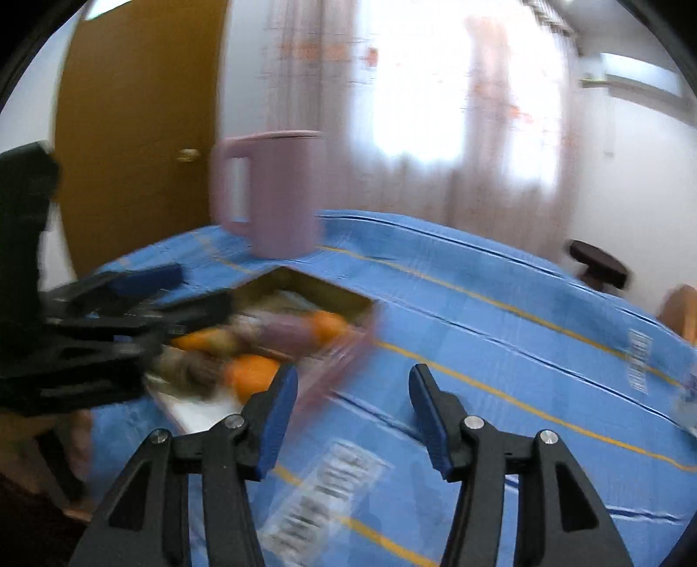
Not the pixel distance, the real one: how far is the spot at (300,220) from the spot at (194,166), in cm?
78.7 cm
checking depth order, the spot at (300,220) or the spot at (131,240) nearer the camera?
the spot at (300,220)
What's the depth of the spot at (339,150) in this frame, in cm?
93.6 cm
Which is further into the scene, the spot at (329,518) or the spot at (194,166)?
the spot at (194,166)
